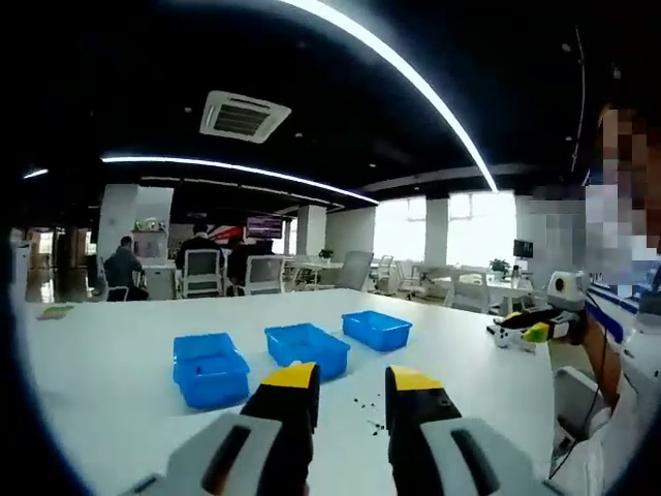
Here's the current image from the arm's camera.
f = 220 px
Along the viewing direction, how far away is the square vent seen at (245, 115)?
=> The range from the camera to the square vent seen at (245, 115) is 1.76 m.
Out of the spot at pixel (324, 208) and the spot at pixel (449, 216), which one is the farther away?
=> Between the spot at pixel (324, 208) and the spot at pixel (449, 216), the one lying at greater depth is the spot at pixel (324, 208).
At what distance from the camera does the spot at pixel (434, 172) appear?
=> By my estimate, the spot at pixel (434, 172) is 3.86 m from the camera.
